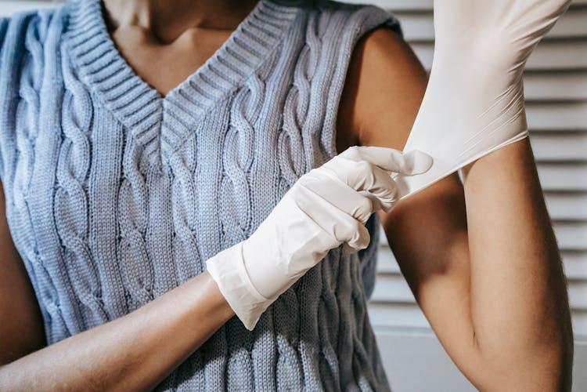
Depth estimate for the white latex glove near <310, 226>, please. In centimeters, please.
73.8
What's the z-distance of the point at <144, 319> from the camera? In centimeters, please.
78.3
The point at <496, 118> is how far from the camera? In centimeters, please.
73.6
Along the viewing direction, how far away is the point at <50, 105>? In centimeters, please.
84.3
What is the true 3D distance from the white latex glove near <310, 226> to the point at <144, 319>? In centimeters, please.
16.7
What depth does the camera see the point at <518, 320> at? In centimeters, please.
73.7
